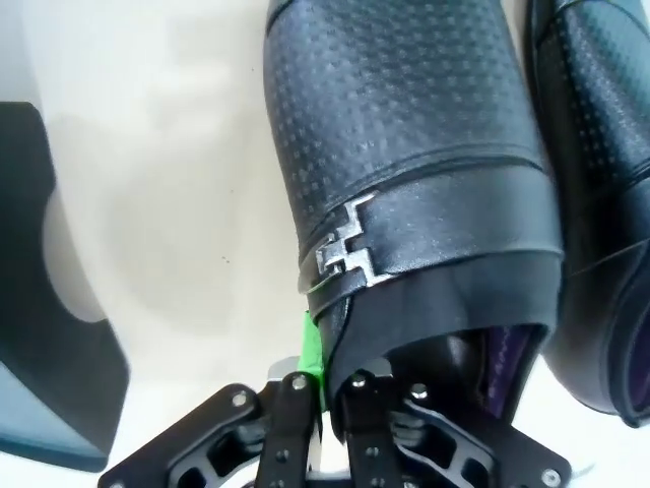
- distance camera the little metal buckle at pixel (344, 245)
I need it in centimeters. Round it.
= 10
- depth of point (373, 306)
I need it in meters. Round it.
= 0.09
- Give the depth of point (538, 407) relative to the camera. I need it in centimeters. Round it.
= 26
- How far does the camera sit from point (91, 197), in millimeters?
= 155
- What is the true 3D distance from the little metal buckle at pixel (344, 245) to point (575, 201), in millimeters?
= 120
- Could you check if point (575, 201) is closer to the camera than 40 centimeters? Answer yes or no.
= yes
